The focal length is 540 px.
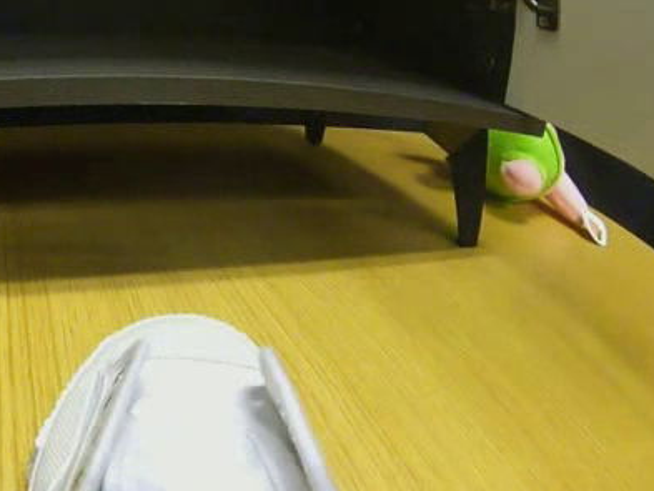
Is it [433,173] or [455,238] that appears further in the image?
[433,173]

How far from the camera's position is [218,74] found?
0.237 meters

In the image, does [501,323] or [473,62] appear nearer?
[501,323]

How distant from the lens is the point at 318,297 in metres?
0.307

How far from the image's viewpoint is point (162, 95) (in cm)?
21.5

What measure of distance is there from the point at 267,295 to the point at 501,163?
0.315 metres

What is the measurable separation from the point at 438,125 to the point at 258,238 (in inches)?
6.40

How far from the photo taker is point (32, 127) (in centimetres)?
48.4

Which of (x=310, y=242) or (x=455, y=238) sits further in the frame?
(x=455, y=238)

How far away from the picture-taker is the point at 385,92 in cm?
28.4

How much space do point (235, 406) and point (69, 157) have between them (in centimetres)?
36.4

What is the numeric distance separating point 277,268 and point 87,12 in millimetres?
308

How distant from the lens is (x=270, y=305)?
11.30 inches

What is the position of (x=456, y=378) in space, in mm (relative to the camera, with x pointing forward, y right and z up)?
(270, 74, -73)

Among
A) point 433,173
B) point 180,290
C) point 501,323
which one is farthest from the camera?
point 433,173

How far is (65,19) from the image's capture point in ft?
1.274

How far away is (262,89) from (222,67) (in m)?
0.033

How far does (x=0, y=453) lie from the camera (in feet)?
0.497

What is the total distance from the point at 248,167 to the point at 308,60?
0.157 m

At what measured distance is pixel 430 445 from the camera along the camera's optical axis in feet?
0.730

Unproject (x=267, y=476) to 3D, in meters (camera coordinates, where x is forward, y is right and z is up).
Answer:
(0.128, -0.010, -0.067)

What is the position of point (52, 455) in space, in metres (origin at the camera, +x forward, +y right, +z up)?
(0.119, -0.069, -0.066)

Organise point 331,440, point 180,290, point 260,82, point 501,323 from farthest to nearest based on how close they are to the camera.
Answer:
1. point 501,323
2. point 180,290
3. point 260,82
4. point 331,440
